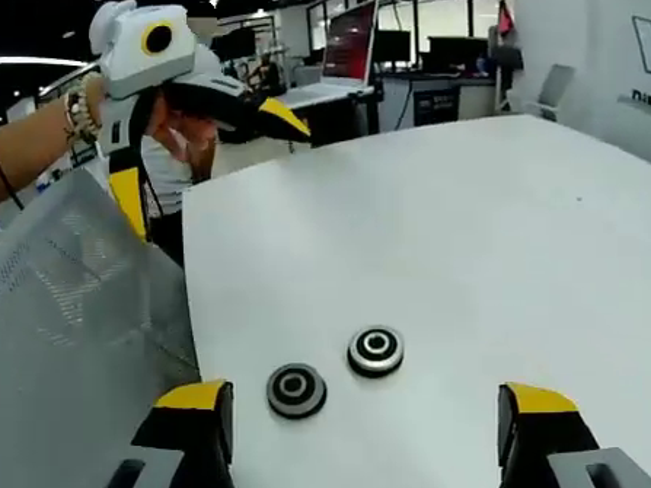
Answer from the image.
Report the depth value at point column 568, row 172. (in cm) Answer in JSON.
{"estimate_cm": 48.2}
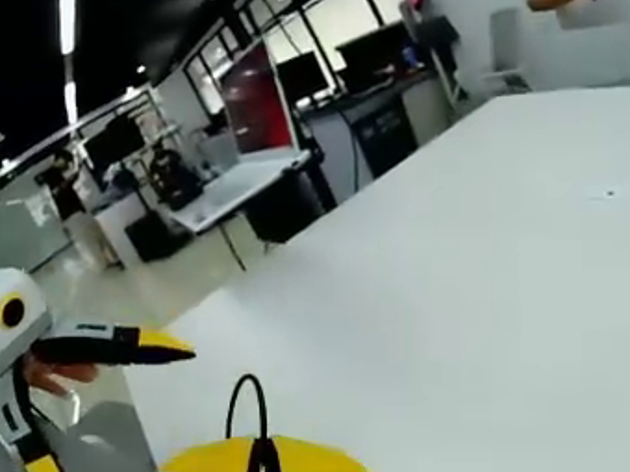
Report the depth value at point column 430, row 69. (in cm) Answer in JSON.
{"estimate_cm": 226.5}
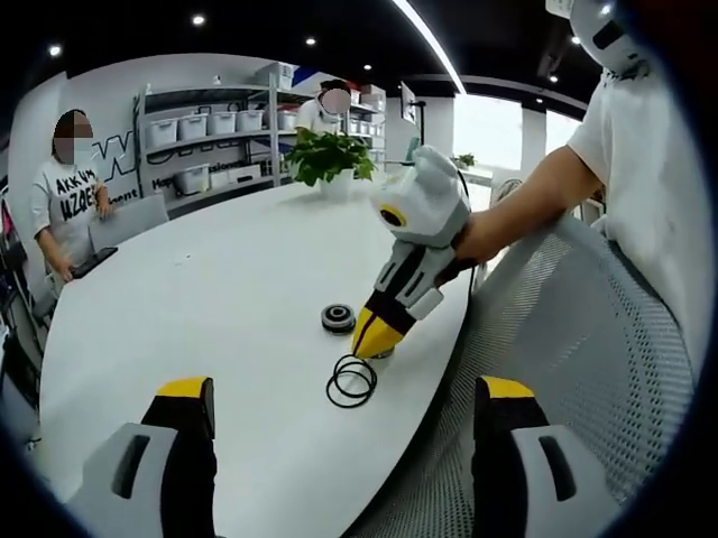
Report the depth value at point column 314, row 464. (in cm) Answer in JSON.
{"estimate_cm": 14.8}
